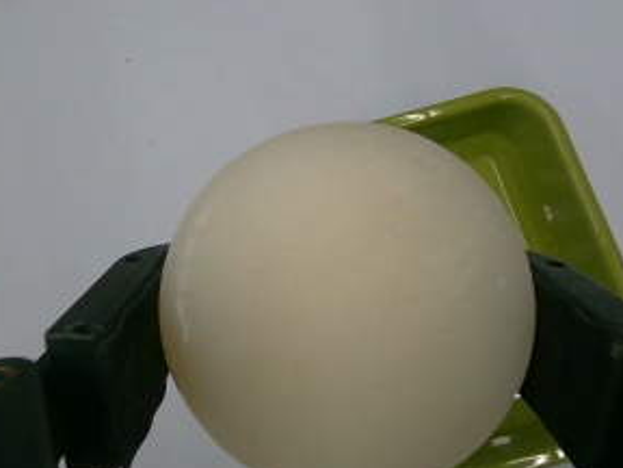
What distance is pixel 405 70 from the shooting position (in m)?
0.217

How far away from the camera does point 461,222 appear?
0.248 feet

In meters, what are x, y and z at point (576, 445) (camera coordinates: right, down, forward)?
(0.040, 0.032, 0.073)

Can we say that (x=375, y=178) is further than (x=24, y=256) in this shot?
No

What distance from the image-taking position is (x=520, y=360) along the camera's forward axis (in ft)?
0.261

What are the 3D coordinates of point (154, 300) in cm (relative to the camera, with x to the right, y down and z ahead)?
(-2.7, 1.1, 7.9)

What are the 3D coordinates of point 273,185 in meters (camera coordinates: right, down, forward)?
(-0.006, -0.008, 0.077)

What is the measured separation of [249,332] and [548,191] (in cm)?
14.9

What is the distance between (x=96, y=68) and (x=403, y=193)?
7.87 inches

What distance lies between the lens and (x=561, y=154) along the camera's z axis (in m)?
0.171

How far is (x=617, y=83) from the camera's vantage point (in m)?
0.214

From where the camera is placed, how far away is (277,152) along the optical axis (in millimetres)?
80

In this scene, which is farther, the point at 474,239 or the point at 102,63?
the point at 102,63

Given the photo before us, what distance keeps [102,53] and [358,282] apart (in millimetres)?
206

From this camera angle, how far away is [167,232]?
20.1 centimetres

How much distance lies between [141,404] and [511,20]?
0.748 ft

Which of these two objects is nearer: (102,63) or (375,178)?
(375,178)

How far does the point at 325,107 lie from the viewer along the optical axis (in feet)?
0.699

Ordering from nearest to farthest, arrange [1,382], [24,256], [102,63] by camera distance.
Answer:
[1,382] → [24,256] → [102,63]

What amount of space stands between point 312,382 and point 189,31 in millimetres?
201

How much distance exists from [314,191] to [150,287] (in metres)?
0.032

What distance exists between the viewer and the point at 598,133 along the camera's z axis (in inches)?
8.22

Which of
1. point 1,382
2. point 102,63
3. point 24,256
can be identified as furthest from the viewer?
point 102,63
